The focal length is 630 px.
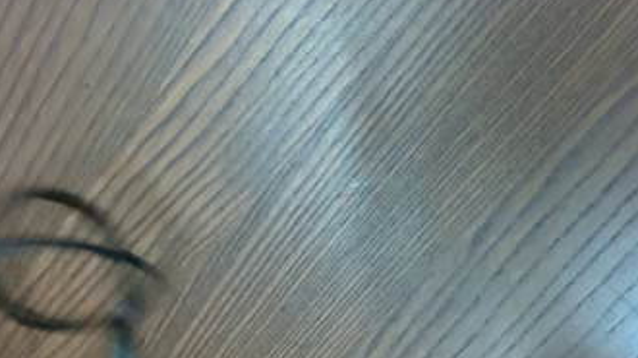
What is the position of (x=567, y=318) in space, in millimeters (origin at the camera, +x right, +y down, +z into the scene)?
(126, 70, 312)

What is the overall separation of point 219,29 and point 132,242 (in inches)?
4.86

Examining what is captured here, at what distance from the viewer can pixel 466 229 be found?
0.31 metres

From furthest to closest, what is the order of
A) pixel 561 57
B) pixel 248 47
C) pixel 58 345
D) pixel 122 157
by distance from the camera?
1. pixel 58 345
2. pixel 122 157
3. pixel 248 47
4. pixel 561 57

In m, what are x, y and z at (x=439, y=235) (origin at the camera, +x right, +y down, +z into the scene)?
(0.061, 0.028, 0.314)

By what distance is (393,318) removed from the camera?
1.071 ft

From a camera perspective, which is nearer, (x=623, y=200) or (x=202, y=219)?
(x=623, y=200)

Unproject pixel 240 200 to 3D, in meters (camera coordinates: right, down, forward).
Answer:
(-0.041, 0.011, 0.327)

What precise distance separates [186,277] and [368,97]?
0.14 m

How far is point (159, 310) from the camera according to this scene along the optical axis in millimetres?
347

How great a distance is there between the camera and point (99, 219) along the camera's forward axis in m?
0.34

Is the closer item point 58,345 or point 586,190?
point 586,190

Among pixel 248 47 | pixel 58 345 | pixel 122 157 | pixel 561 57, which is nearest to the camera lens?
pixel 561 57

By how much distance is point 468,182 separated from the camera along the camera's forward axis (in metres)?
0.31

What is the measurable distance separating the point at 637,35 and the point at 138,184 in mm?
253

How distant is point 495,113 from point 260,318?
16.3 centimetres

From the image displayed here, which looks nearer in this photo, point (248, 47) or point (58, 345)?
point (248, 47)

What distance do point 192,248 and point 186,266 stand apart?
1.1 cm

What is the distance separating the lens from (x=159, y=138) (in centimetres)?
32.7

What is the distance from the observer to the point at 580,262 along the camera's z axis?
305mm

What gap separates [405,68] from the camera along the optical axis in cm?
30.0

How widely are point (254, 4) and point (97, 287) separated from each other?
0.582ft

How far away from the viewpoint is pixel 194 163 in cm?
32.7
